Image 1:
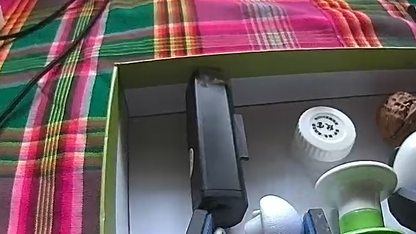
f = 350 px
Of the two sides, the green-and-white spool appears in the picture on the right.
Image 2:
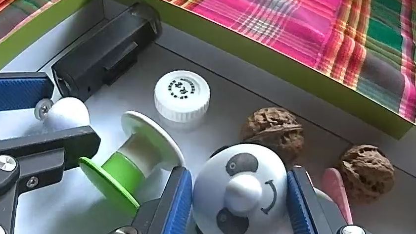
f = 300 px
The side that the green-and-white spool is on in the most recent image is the left.
